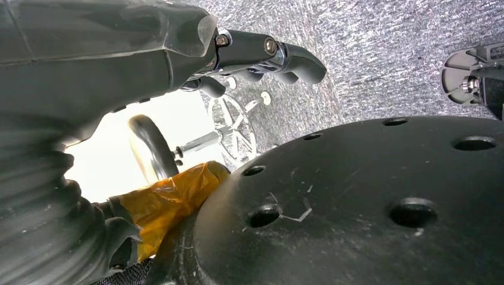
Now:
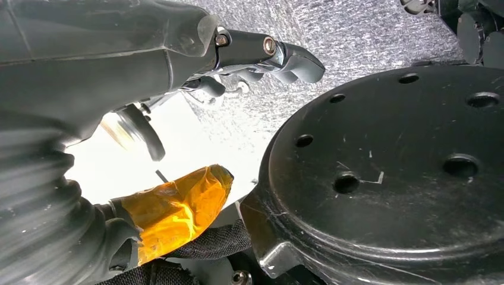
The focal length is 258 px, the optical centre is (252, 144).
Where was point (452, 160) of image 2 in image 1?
[408, 206]
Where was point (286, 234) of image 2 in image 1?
[178, 272]
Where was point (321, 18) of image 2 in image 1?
[362, 96]
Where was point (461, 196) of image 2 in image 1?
[397, 253]
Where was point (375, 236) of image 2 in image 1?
out of view
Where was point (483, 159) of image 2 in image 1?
[449, 208]
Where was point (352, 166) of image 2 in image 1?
[281, 199]
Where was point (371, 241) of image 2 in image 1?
out of view
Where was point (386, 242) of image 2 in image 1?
out of view
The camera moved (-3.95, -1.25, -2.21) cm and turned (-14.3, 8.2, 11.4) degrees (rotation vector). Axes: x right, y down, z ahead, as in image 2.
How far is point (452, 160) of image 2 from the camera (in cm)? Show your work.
Match in image 1: (408, 206)
Lens distortion: small
With the camera's turn undone = (408, 206) rotated by (14.3, -8.2, -11.4) degrees = (362, 113)
Shift in x = 362 - 452 = -90 px
Pixels from centre = 362 - 252 = 110 px
Depth = (focal length * move right - pixels from centre * move ahead) / shift = (258 * (-3.95) - 110 * (-2.21)) / (-90) = (-1019.1 - (-243.1)) / (-90) = -776 / (-90) = 8.6 cm
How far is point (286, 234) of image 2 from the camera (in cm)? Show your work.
Match in image 1: (178, 272)
Lens distortion: small
With the camera's turn undone = (178, 272) rotated by (14.3, -8.2, -11.4) degrees = (165, 218)
Shift in x = 165 - 286 = -121 px
Pixels from centre = 165 - 252 = -87 px
Depth = (focal length * move right - pixels from centre * move ahead) / shift = (258 * (-3.95) - (-87) * (-2.21)) / (-121) = (-1019.1 - 192.27) / (-121) = -1211.37 / (-121) = 10.0 cm
